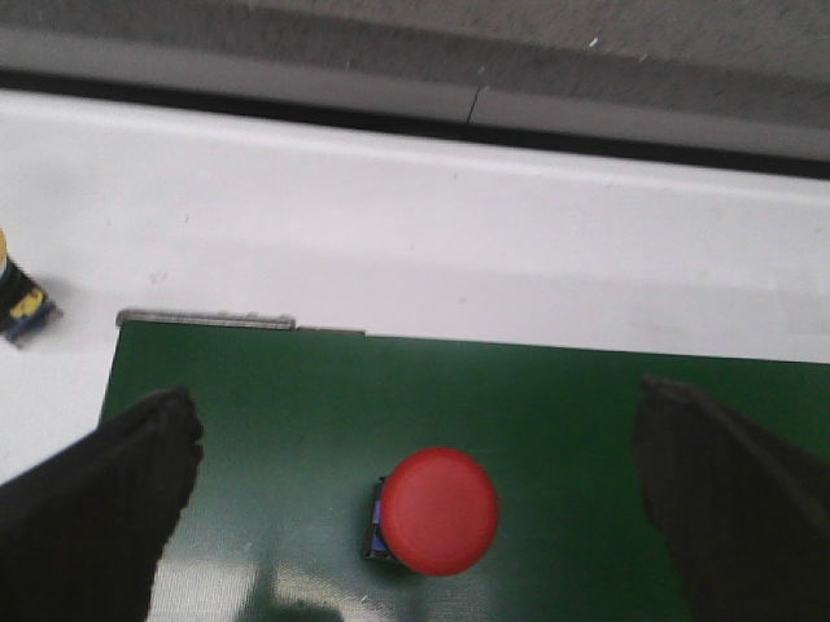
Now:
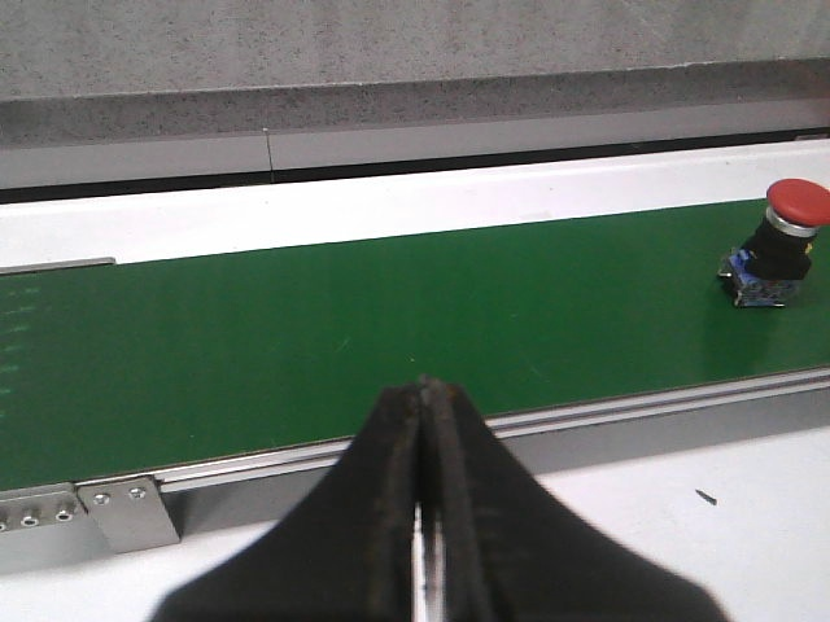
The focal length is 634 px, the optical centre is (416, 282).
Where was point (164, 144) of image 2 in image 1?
[348, 76]
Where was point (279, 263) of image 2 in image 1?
[505, 365]
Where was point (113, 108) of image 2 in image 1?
[299, 29]
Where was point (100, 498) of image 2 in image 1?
out of view
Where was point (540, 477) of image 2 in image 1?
out of view
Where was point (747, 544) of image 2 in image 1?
out of view
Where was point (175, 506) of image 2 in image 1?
out of view
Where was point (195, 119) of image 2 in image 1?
[400, 61]
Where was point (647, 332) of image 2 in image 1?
out of view
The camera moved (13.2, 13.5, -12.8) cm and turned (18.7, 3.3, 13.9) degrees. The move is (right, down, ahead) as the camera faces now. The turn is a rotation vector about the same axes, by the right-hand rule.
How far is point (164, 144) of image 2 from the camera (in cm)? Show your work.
Match in image 1: (348, 76)
Lens distortion: small
Corrected for the turn = (348, 76) rotated by (-18.7, -3.3, -13.9) degrees = (293, 313)
Parallax in y = 313 - 144 = 169 px
Pixels from centre = 313 - 282 = 31 px
Depth = (focal length × move down - pixels from centre × move ahead) / parallax = (634 × 13.5 - 31 × (-12.8)) / 169 = (8559 - (-396.8)) / 169 = 8955.8 / 169 = 53.0 cm
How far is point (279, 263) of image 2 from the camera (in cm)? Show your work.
Match in image 1: (505, 365)
Lens distortion: small
Corrected for the turn = (505, 365) rotated by (-18.7, -3.3, -13.9) degrees = (520, 567)
Parallax in y = 567 - 263 = 304 px
Pixels from centre = 567 - 282 = 285 px
Depth = (focal length × move down - pixels from centre × move ahead) / parallax = (634 × 13.5 - 285 × (-12.8)) / 304 = (8559 - (-3648)) / 304 = 12207 / 304 = 40.2 cm
